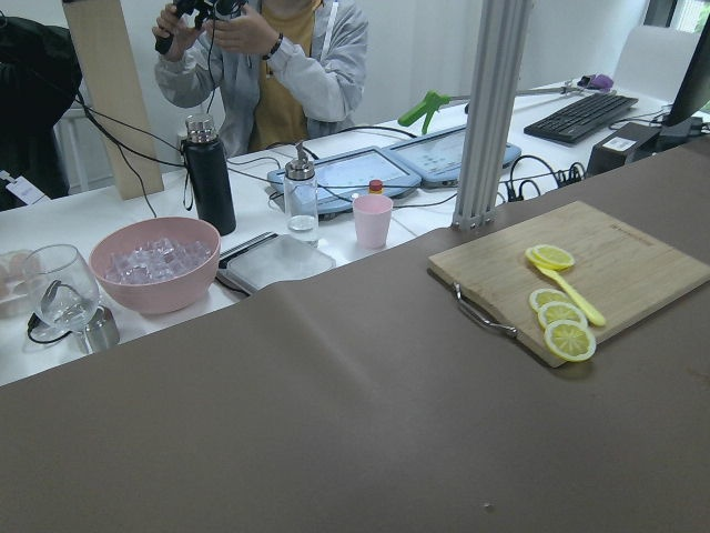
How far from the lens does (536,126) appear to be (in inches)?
56.43

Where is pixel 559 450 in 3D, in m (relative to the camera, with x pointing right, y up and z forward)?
(0.199, -0.177, 0.504)

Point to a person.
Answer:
(266,66)

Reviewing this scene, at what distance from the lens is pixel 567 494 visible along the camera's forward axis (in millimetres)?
467

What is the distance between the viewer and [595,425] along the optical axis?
52.7 cm

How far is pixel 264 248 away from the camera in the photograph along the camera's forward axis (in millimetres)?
917

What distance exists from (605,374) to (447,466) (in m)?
0.227

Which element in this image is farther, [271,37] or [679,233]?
[271,37]

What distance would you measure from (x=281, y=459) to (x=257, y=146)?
1.265m

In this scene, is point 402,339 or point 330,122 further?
point 330,122

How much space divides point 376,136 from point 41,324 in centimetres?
93.5

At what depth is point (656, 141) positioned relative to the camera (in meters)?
1.262

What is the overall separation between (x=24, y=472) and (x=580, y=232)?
2.532ft

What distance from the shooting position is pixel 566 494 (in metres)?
0.467

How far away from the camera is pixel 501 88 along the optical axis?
2.299 ft

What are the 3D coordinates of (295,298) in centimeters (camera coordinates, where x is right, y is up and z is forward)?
(-8.0, -3.8, 69.0)

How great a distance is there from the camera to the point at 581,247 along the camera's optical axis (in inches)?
30.12

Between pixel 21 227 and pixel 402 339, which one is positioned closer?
pixel 402 339
